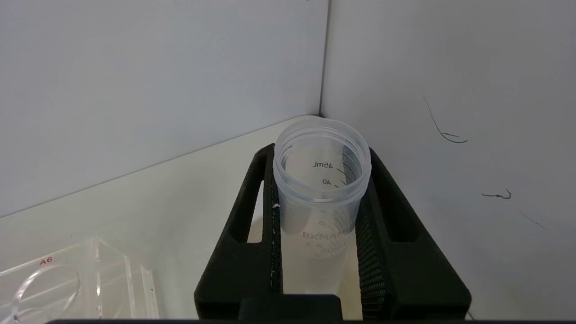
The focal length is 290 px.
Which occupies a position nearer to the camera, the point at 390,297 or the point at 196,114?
the point at 390,297

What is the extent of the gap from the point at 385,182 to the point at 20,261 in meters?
0.283

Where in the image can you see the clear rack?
[67, 279]

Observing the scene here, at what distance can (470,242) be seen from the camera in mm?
175

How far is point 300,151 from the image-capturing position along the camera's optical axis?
0.119m

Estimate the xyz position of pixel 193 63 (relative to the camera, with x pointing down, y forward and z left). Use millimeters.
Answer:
(-77, 218, 72)

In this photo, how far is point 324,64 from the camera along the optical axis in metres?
0.269

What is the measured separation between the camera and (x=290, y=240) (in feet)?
0.370

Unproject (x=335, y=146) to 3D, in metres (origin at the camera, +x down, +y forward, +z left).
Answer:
(-0.008, 0.115, -0.018)

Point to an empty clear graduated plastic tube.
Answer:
(321, 180)

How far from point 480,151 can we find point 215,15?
0.182 meters

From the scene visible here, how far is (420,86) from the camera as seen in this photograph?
6.61 inches

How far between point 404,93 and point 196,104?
0.164 m

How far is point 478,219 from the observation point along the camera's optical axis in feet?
0.533

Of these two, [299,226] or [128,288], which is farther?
[128,288]

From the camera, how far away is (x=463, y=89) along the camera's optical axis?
0.465 feet

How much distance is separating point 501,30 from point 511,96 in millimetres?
27

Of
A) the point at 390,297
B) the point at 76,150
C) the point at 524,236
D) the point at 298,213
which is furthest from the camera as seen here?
the point at 76,150

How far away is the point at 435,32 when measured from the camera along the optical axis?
0.145m
